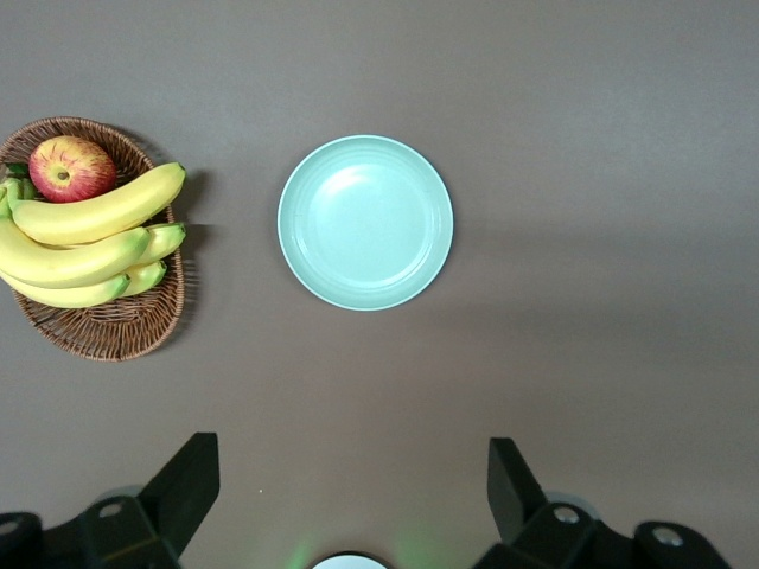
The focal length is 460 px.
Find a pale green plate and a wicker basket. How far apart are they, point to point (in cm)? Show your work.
Pale green plate: at (367, 223), depth ~ 54.1 cm
Wicker basket: at (110, 334), depth ~ 56.4 cm
Gap in the image plane ~ 34.5 cm
Depth gap = 56.4 - 54.1 = 2.3 cm
Distance = sqrt(gap in the image plane**2 + depth gap**2) = sqrt(34.5**2 + 2.3**2) = 34.6 cm
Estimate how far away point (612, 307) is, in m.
0.57
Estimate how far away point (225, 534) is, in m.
0.65
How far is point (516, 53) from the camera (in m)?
0.50
